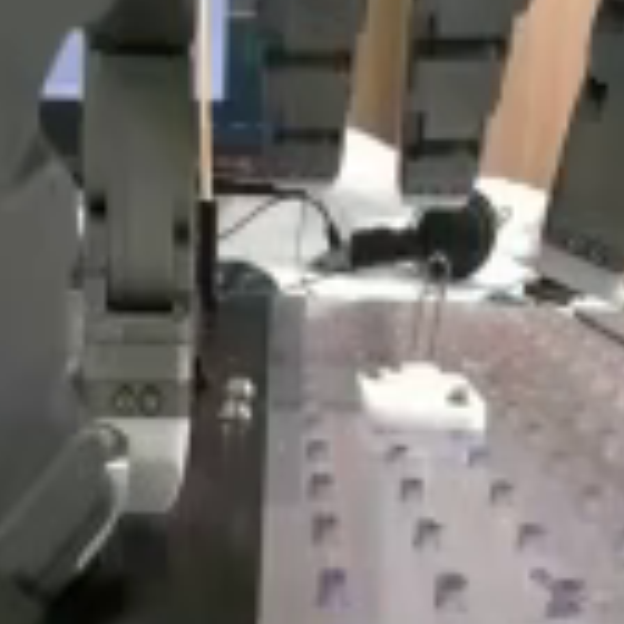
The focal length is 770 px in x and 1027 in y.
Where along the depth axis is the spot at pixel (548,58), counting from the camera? It's roughly 2.569 meters from the lens.
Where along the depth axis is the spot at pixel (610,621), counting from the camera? It's roughly 0.147 meters from the lens.
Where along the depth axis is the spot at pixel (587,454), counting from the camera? It's roughly 0.235 meters from the lens.
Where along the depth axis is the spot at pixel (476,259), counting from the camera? It's roughly 1.045 meters from the lens.
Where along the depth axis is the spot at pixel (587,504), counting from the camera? It's roughly 0.199 meters from the lens.
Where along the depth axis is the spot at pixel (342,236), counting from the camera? It's roughly 1.172 meters from the lens.
